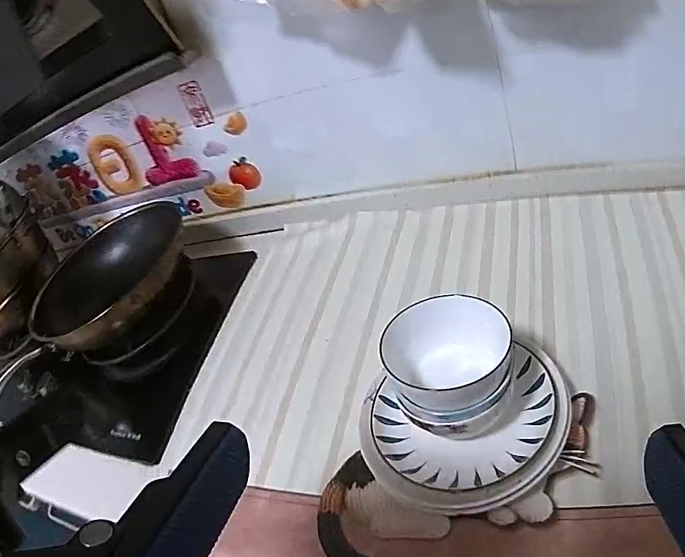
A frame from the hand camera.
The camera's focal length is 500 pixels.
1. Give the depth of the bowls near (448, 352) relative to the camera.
440 millimeters
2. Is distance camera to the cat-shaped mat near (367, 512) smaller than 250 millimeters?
no
